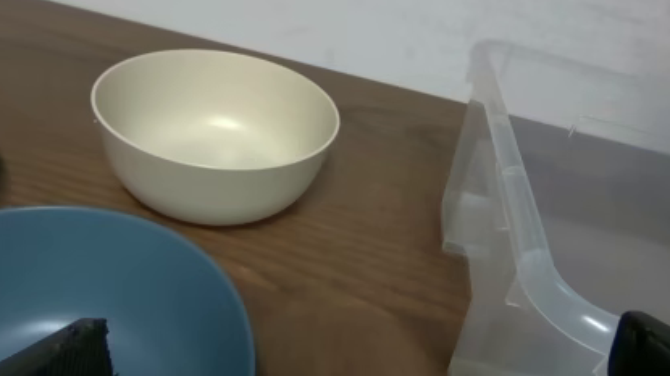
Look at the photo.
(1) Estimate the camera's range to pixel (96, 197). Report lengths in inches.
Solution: Pixel (96, 197) sits about 14.3 inches away.
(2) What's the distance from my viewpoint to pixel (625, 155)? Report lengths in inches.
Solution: Its depth is about 16.0 inches.
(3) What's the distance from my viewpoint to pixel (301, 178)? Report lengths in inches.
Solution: Around 13.8 inches.
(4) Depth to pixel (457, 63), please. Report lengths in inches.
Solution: 23.4 inches, roughly.
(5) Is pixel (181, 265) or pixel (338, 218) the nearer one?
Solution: I'd say pixel (181, 265).
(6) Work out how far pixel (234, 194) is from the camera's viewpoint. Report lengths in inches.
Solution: It's about 12.8 inches away.
